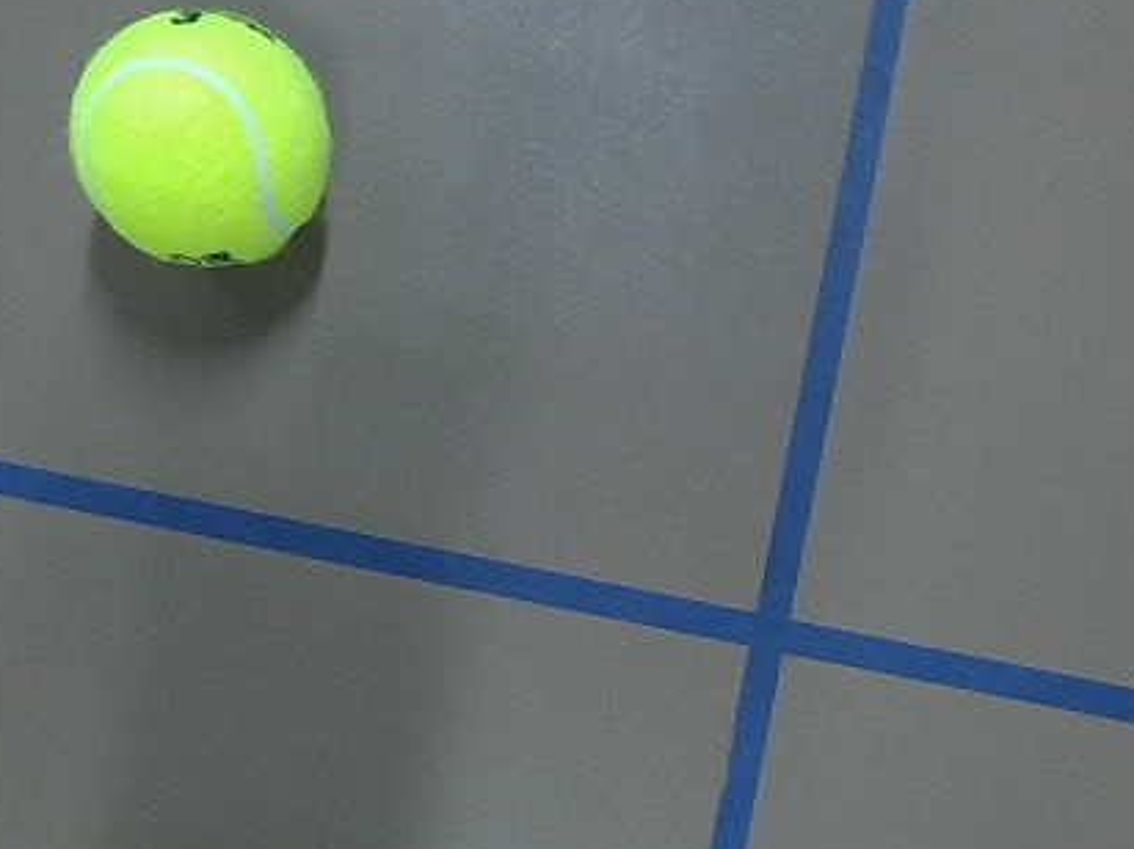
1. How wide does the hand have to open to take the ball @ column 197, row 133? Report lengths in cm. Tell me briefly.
The ball @ column 197, row 133 measures 6.7 centimeters across.
